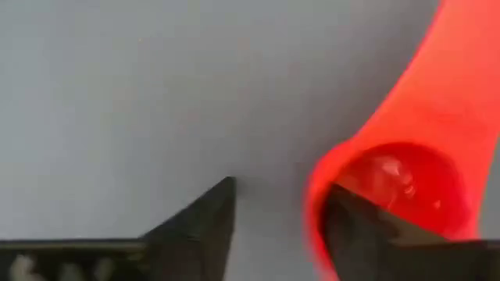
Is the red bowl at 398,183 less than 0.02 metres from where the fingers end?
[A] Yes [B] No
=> [B]
